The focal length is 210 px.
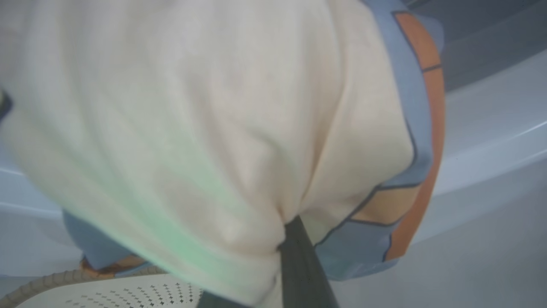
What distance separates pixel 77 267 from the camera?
176mm
